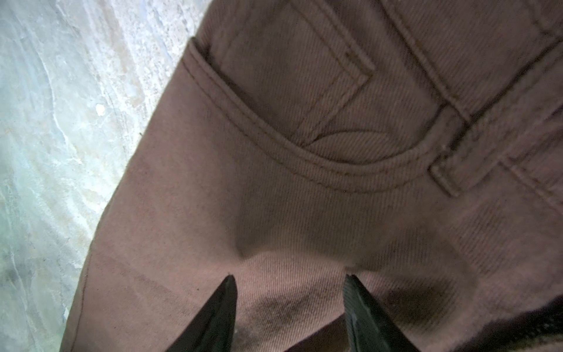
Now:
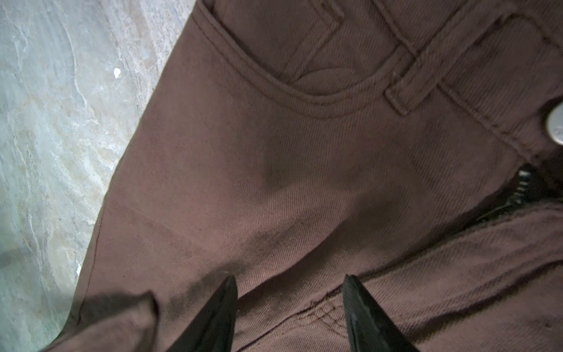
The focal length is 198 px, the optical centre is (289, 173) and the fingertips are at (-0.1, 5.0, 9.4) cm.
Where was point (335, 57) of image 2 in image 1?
[363, 118]
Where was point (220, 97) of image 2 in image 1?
[219, 159]
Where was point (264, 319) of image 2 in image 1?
out of view
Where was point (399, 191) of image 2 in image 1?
[443, 280]
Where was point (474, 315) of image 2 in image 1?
out of view
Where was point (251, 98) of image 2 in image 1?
[257, 162]
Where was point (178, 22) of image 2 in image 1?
[167, 57]
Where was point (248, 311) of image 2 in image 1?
out of view
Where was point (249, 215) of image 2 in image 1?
[255, 281]
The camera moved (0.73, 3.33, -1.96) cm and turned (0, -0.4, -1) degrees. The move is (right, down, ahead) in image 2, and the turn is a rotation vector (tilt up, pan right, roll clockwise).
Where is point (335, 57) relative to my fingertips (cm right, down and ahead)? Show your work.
In image 1: (363, 118)
Lens distortion: small, but non-square pixels can throw off triangulation
Depth ≈ 9.9 cm
Right of the camera ≈ 2.3 cm
Down from the camera ≈ -5.4 cm
From the fingertips = (right, down, depth) − fingertips = (2.3, -5.4, 9.9) − (-0.1, 5.0, 9.4) = (2.4, -10.4, 0.5) cm
If I closed now, would that point be between the fingertips? no
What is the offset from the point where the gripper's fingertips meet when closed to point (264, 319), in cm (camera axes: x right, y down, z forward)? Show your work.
In image 1: out of view, so can't triangulate
Depth ≈ 14.7 cm
Right of the camera ≈ -1.9 cm
Down from the camera ≈ 10.2 cm
From the fingertips = (right, down, depth) − fingertips = (-1.9, 10.2, 14.7) − (-0.1, 5.0, 9.4) = (-1.8, 5.2, 5.3) cm
If I closed now, would that point be between the fingertips? no
